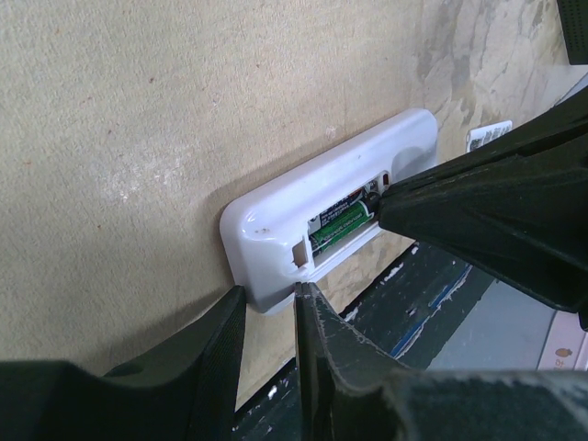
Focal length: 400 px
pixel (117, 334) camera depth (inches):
5.0
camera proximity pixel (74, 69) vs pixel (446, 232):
pixel (74, 69)
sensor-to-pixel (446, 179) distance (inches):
5.9
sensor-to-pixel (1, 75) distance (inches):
3.6
